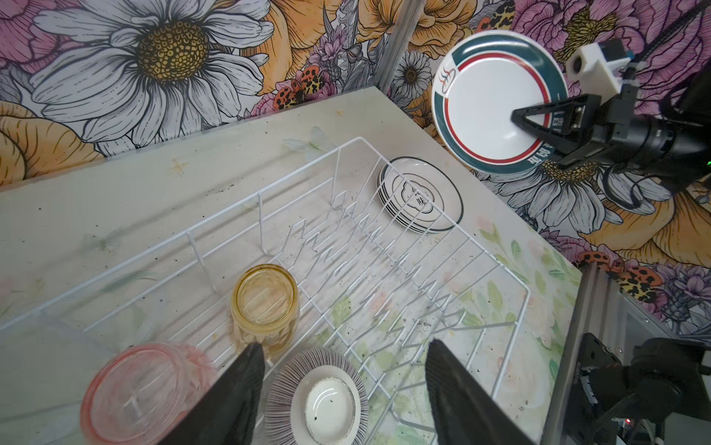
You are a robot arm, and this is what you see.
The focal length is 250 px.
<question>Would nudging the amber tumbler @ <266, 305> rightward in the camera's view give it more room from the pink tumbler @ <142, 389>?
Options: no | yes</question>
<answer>yes</answer>
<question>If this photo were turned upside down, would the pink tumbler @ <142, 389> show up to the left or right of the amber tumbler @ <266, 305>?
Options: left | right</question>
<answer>right</answer>
